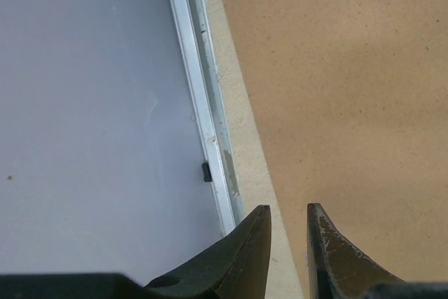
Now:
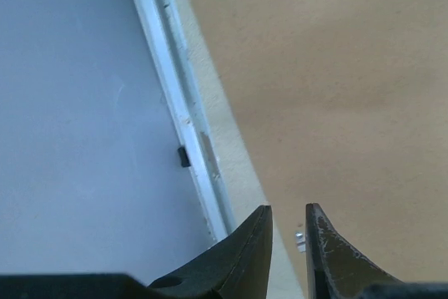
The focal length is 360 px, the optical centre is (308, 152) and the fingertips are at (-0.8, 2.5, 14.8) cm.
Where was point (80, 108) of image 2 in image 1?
[115, 122]
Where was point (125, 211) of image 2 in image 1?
[146, 220]
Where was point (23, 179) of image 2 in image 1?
[58, 184]
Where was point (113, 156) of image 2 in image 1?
[140, 167]
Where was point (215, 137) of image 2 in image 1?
[237, 157]
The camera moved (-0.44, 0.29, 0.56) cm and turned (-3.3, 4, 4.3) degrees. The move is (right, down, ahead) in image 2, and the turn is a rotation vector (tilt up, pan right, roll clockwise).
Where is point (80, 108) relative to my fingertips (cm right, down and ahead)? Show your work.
Same point in image 1: (115, 122)
Lens distortion: small
With the camera's turn undone = (115, 122) rotated by (3.3, -4, -4.3) degrees = (78, 116)
Shift in y = 116 - 108 = 8 px, too small to triangulate
Depth ≈ 19.3 cm
Right of the camera ≈ -12.4 cm
Down from the camera ≈ -2.3 cm
From the fingertips = (right, down, depth) - fingertips = (-12.4, -2.3, 19.3) - (-0.8, 2.5, 14.8) = (-11.6, -4.8, 4.5) cm
Between the fingers? no
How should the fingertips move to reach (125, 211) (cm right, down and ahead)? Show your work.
Same point in image 1: (146, 220)
Lens distortion: small
With the camera's turn undone = (146, 220) rotated by (3.3, -4, -4.3) degrees = (122, 214)
Shift in x = 122 - 125 = -3 px, too small to triangulate
Depth ≈ 22.1 cm
Right of the camera = (x - centre x) * depth / focal length = (125 - 308) * 22.1 / 360 = -11.2 cm
Down from the camera = (y - centre y) * depth / focal length = (211 - 152) * 22.1 / 360 = 3.6 cm
From the fingertips = (right, down, depth) - fingertips = (-11.2, 3.6, 22.1) - (-0.8, 2.5, 14.8) = (-10.4, 1.1, 7.3) cm
Between the fingers? no
